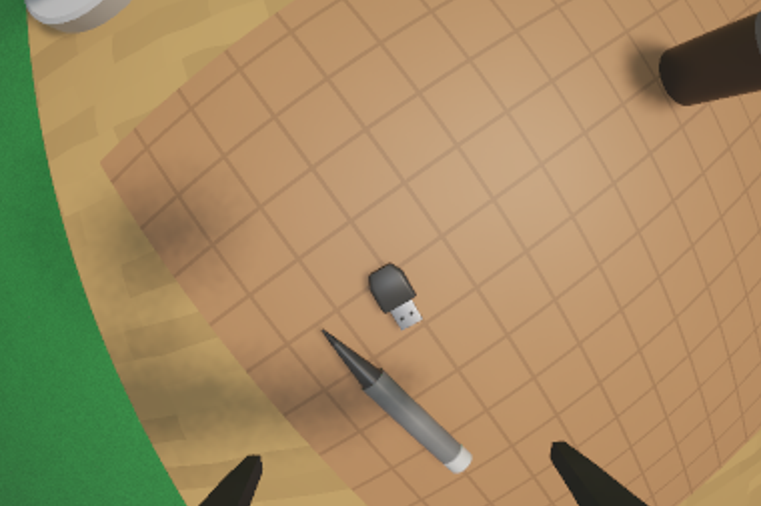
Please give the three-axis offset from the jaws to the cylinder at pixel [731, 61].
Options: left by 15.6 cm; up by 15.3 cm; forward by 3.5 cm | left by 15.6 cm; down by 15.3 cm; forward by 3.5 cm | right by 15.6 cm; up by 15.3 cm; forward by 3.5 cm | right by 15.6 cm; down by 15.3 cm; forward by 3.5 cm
right by 15.6 cm; up by 15.3 cm; forward by 3.5 cm

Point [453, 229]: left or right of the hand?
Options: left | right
right

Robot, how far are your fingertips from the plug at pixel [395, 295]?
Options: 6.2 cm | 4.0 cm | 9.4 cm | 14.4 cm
9.4 cm

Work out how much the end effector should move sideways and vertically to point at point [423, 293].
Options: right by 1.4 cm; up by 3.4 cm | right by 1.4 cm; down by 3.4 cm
right by 1.4 cm; up by 3.4 cm

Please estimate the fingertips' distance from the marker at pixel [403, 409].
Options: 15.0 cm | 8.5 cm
8.5 cm

